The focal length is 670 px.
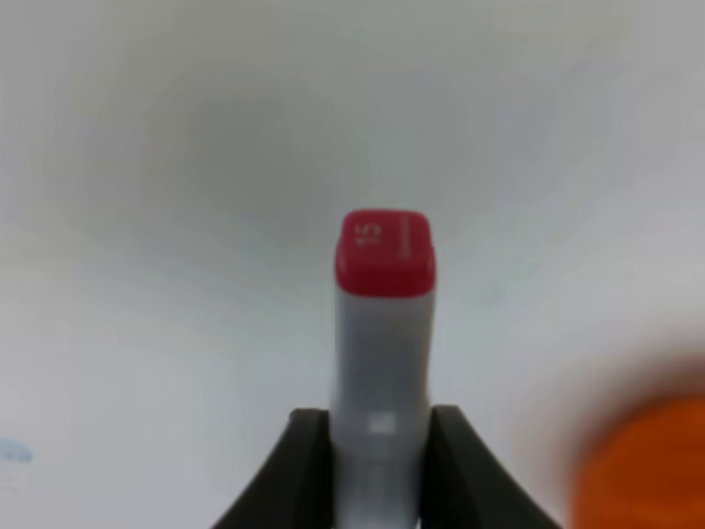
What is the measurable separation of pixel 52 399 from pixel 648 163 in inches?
5.51

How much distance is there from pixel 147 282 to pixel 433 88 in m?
0.07

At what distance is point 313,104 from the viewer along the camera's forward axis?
0.388 feet

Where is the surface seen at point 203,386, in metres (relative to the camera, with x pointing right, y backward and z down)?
(-0.037, -0.159, 0.028)

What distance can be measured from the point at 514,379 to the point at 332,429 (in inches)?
3.06

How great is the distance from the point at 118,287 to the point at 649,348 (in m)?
0.13

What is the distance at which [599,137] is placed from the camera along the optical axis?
13.0 cm

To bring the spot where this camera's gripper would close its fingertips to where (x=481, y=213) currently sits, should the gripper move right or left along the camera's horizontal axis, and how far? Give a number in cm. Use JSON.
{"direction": "right", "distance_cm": 2.2}

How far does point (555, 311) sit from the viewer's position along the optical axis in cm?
15.9

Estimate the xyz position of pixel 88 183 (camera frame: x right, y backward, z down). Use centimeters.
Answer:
(-4.9, -12.3, -1.6)

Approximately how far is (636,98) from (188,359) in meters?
0.11

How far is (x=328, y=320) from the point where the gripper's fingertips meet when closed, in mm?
35

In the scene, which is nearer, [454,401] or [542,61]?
[542,61]

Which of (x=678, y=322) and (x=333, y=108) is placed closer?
(x=333, y=108)

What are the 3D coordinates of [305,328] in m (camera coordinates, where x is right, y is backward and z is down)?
(-0.012, -0.152, 0.014)

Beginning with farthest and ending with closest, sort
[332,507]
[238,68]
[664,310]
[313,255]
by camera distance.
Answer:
1. [664,310]
2. [313,255]
3. [238,68]
4. [332,507]

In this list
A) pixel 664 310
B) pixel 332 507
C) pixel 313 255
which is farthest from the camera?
pixel 664 310

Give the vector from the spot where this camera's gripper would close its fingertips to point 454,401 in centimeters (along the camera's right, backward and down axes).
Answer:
(2.1, -4.9, 0.4)

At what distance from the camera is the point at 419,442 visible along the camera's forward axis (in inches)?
4.03

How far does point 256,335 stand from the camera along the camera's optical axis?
0.498ft

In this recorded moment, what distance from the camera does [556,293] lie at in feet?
0.51

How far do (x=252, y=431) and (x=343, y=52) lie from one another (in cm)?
10.0

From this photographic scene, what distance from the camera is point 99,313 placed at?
0.14 metres

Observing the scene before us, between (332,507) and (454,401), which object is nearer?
(332,507)

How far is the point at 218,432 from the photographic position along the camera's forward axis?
0.17 m

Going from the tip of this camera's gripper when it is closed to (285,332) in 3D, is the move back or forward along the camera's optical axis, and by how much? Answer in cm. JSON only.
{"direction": "forward", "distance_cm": 2.8}

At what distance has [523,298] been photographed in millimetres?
155
